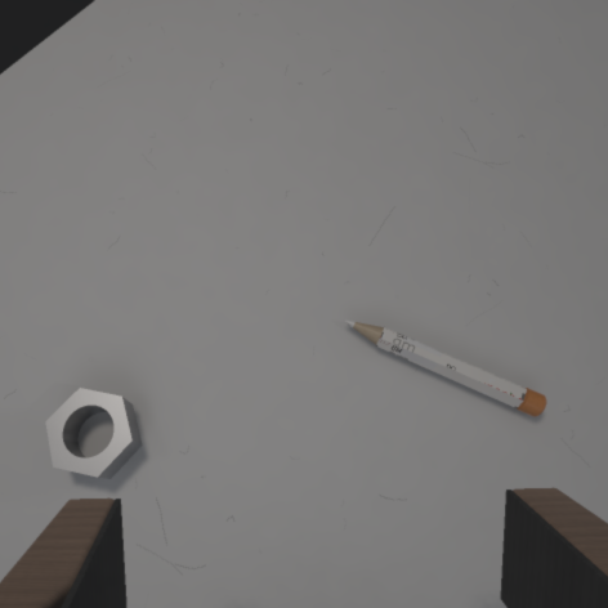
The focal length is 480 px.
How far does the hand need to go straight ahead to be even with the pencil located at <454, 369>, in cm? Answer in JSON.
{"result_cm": 11}
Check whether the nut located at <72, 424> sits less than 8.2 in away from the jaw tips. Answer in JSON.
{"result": true}
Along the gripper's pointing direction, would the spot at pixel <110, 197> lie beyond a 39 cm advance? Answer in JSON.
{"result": false}
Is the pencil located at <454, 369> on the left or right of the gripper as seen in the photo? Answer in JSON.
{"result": "right"}
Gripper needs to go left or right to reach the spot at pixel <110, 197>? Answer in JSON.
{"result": "left"}
